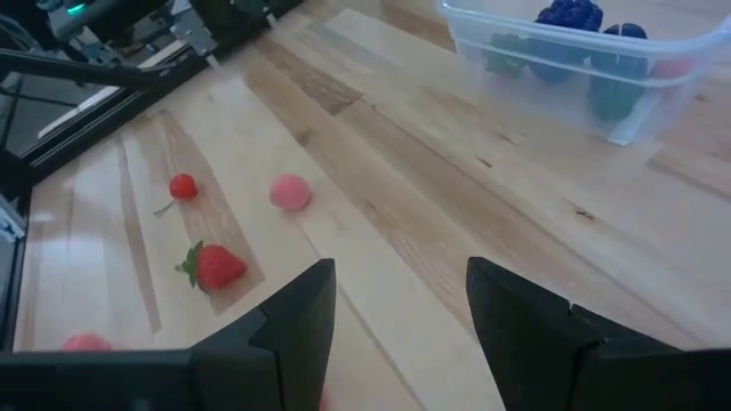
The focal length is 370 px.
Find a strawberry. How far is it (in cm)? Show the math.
Location: (211, 266)
Endpoints: (189, 250), (230, 283)
Span in the image = sqrt((230 - 189)^2 + (283 - 250)^2) = 53 px
Actual span: about 3.9 cm
Distance from the camera = focal length * actual span / span in the image = 370 * 3.9 / 53 = 27.2 cm
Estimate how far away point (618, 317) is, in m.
0.190
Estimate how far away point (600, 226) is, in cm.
22.0
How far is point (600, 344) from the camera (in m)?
0.058
